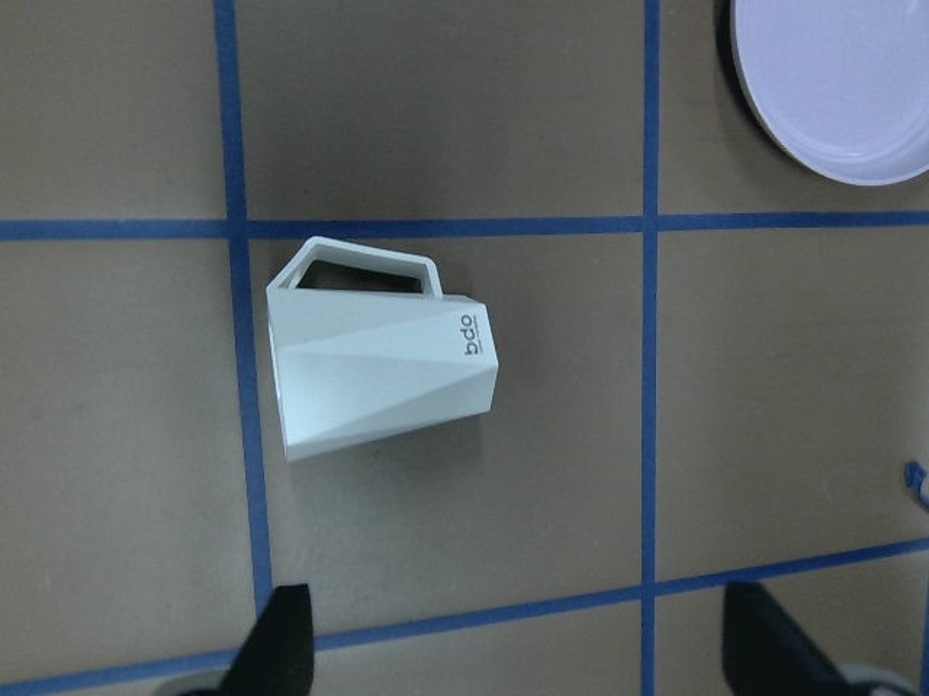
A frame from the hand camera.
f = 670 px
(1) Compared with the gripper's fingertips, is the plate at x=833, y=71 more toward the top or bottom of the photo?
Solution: top
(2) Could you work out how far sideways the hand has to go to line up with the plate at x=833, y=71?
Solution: right by 22 cm
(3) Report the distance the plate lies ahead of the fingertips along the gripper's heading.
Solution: 28 cm
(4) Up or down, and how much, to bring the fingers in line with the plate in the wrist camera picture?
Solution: up by 21 cm
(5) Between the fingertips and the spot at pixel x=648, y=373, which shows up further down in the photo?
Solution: the fingertips
